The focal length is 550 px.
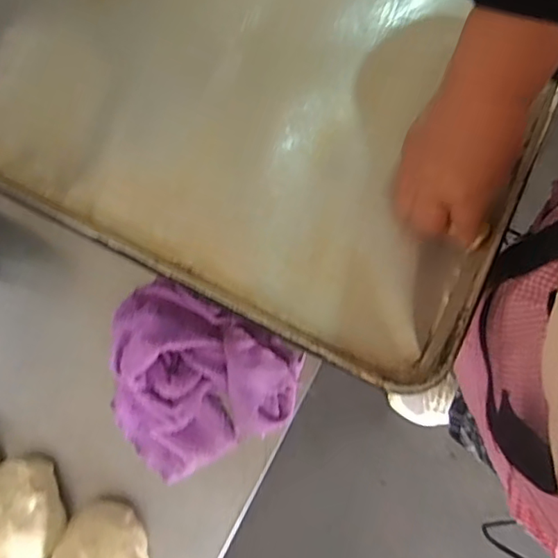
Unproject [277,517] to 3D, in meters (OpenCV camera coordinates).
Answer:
(-0.006, 0.499, 1.313)

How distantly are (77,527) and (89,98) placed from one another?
1.103 ft

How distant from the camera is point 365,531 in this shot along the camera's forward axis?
1.291 meters

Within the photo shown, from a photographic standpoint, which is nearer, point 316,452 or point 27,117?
point 27,117

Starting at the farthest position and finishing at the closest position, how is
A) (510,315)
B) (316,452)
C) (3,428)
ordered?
(316,452) > (3,428) > (510,315)

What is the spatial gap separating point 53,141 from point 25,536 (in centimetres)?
30.4

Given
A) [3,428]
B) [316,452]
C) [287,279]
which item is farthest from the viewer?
[316,452]

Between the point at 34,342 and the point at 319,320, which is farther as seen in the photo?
the point at 34,342

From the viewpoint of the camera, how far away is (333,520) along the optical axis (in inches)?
51.30

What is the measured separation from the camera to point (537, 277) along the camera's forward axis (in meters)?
0.364

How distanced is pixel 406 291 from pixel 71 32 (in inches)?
14.34

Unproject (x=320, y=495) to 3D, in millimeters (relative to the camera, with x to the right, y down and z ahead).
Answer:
(88, 453, 1306)

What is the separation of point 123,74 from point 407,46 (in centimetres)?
24.7

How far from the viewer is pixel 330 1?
0.461 metres

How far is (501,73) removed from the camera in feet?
1.071

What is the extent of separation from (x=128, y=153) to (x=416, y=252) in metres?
0.251

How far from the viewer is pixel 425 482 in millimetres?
1269

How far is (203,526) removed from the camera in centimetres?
48.0

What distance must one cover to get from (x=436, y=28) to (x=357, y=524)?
3.667 feet

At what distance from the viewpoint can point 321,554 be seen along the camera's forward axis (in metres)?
1.305

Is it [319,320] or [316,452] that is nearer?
[319,320]

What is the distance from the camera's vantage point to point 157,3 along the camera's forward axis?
0.457 metres

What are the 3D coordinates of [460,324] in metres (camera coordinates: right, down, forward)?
(0.130, 0.028, 0.407)
